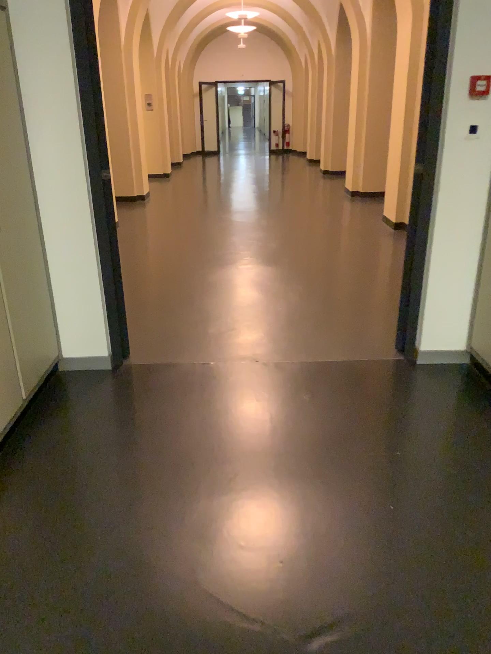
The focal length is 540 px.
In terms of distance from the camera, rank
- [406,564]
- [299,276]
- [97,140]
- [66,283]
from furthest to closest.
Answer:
[299,276] > [66,283] > [97,140] > [406,564]

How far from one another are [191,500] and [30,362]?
1.13m

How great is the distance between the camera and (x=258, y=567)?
5.81 feet

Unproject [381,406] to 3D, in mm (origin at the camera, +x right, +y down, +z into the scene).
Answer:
(685, 433, 2711)

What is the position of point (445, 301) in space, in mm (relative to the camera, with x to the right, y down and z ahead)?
(1119, -103, 3018)

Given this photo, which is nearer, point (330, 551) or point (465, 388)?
point (330, 551)

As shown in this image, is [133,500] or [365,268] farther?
[365,268]

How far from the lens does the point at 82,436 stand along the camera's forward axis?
8.18 feet

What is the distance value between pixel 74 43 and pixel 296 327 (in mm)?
2132

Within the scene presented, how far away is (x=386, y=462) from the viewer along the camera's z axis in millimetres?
2281

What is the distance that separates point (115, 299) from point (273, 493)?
4.95 feet

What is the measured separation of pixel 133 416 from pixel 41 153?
4.54ft

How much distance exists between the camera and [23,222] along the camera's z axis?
2.53m

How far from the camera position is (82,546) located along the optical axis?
187cm

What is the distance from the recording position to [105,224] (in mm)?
2896

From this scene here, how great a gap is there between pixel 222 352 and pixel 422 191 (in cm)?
148

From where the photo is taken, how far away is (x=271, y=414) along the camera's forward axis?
2.67m

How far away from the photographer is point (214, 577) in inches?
68.3

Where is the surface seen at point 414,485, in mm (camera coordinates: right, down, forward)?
(671, 655, 2137)

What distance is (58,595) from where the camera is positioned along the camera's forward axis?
1679mm

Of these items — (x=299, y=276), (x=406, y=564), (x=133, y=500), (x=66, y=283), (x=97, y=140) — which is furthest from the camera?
(x=299, y=276)

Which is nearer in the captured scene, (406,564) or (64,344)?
(406,564)

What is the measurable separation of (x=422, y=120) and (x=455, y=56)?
319 mm
